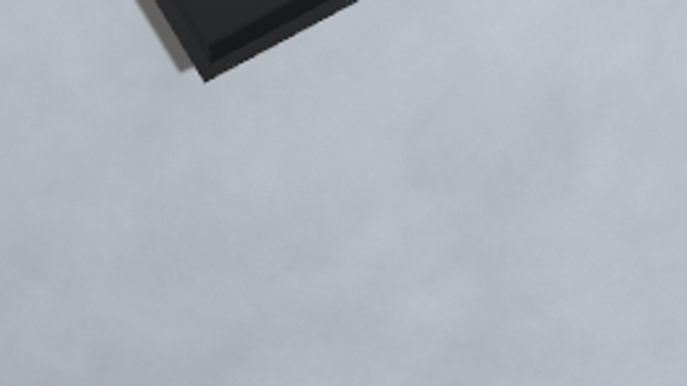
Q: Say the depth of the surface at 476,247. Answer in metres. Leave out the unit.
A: 0.522
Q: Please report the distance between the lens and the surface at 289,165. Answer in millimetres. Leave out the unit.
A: 484
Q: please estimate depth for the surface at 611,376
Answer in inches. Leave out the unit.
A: 22.8
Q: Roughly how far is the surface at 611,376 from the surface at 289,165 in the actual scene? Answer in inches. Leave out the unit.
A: 9.2
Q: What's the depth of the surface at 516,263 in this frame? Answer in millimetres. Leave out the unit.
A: 530
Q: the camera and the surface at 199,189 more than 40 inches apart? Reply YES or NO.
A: NO
